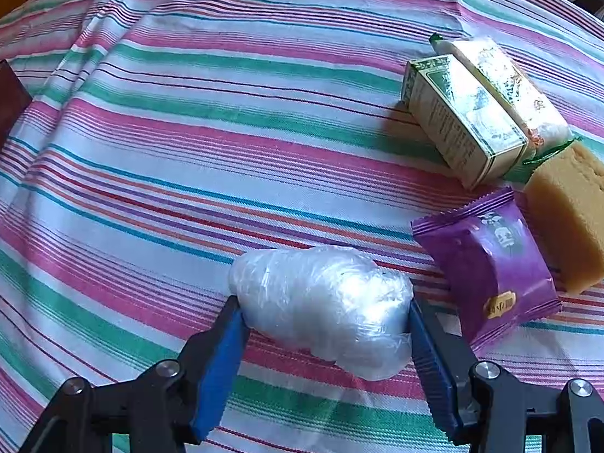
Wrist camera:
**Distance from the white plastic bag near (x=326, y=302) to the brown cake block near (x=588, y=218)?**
120 millimetres

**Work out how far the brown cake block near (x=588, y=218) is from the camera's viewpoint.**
117 millimetres

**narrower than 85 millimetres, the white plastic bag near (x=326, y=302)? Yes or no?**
yes

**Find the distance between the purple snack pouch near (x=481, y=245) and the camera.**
116 millimetres

